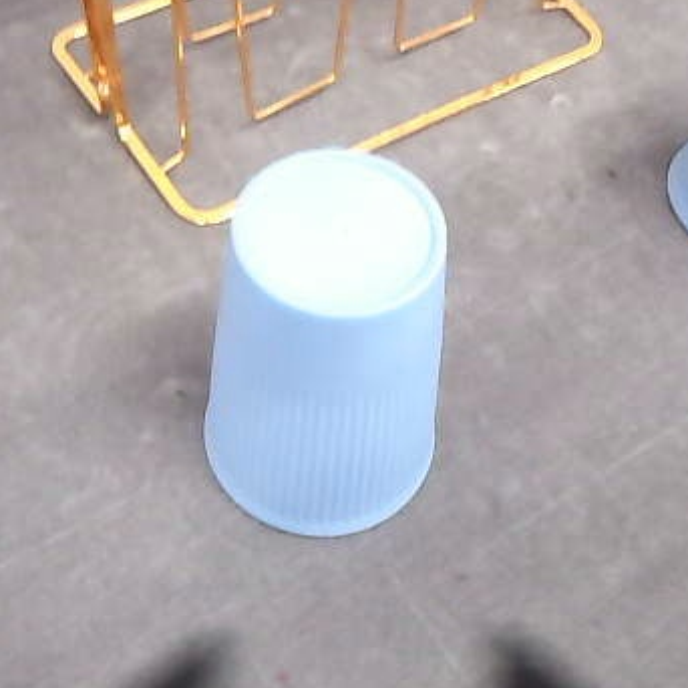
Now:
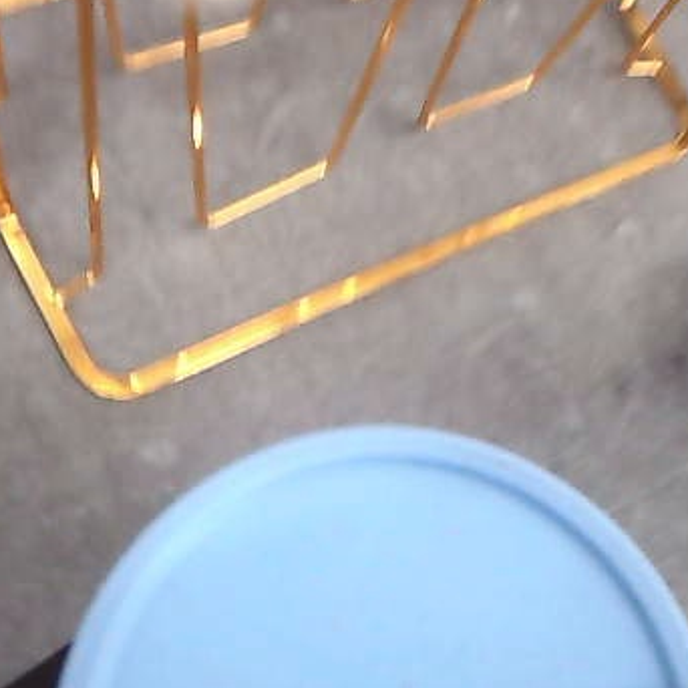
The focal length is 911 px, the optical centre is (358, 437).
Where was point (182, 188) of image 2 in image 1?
[237, 106]
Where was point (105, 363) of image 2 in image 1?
[196, 204]
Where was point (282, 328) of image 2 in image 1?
hidden
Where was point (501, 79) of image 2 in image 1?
[451, 20]
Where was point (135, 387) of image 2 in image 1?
[217, 217]
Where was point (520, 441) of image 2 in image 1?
[497, 229]
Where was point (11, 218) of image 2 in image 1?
[127, 127]
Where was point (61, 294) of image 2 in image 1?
[163, 168]
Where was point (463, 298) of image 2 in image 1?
[442, 149]
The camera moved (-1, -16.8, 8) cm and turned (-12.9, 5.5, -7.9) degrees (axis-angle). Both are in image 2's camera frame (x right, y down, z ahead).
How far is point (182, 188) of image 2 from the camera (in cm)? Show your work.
In image 1: (237, 106)
Lens distortion: small
Without the rotation = (237, 106) rotated by (12.9, -5.5, 7.9) degrees = (195, -182)
Disparity in y = -182 - 188 = -370 px
Pixels from centre = -182 - 437 = -619 px
Depth = (focal length * move down - pixels from centre * move ahead) / disparity = (911 * (-16.8) - (-619) * 8) / (-370) = (-15304.8 - (-4952)) / (-370) = -10352.8 / (-370) = 28.0 cm
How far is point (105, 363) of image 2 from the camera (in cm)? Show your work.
In image 1: (196, 204)
Lens distortion: small
Without the rotation = (196, 204) rotated by (12.9, -5.5, 7.9) degrees = (137, -70)
Disparity in y = -70 - 363 = -433 px
Pixels from centre = -70 - 437 = -507 px
Depth = (focal length * move down - pixels from centre * move ahead) / disparity = (911 * (-16.8) - (-507) * 8) / (-433) = (-15304.8 - (-4056)) / (-433) = -11248.8 / (-433) = 26.0 cm
